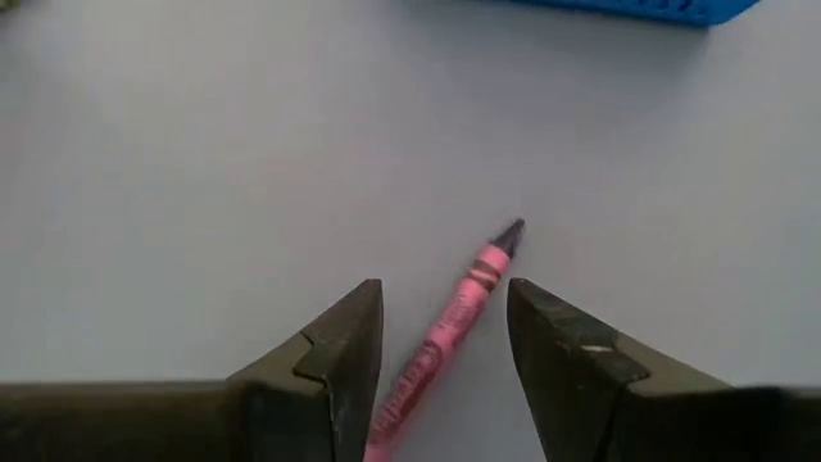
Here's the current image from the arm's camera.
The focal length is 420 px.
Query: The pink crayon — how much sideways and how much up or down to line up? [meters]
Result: 0.000 metres right; 0.009 metres down
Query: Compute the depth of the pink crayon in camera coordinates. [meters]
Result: about 0.111 metres
